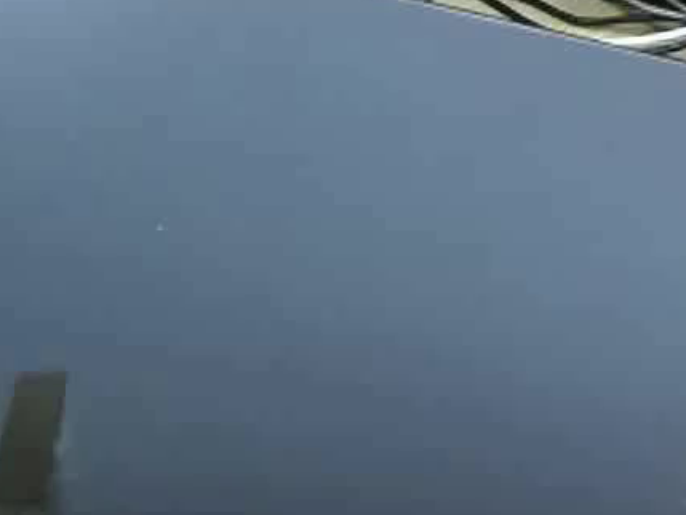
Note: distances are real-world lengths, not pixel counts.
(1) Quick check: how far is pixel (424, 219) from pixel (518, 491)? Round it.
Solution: The 3D distance between pixel (424, 219) and pixel (518, 491) comes to 12 cm.
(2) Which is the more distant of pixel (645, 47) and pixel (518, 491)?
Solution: Given pixel (645, 47) and pixel (518, 491), the farther one from the lens is pixel (645, 47).
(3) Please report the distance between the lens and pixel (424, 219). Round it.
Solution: From where the picture was taken, pixel (424, 219) is about 48 cm away.
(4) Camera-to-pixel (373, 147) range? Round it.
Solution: The camera sees pixel (373, 147) at a depth of 48 cm.
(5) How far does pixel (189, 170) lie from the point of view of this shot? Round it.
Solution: Pixel (189, 170) has a depth from the camera of 49 cm.
